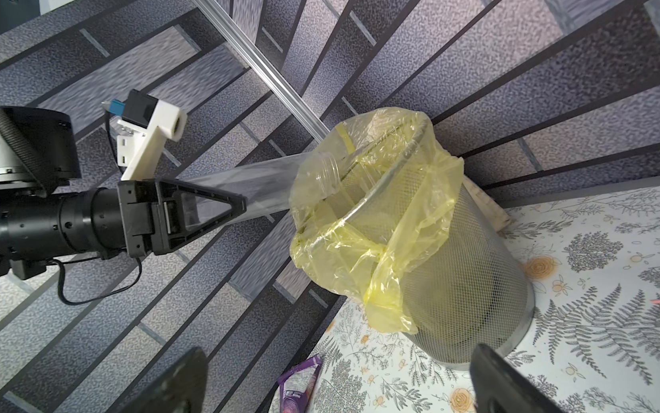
What's the distance to the spot at pixel [215, 300] from the camera position?
Answer:
~65.4 cm
Need the camera-distance difference: the spot at pixel [558, 64] minus the spot at pixel [144, 204].
Answer:
~11.4 cm
Camera distance of the spot at pixel [395, 275]?
Answer:
~24.4 cm
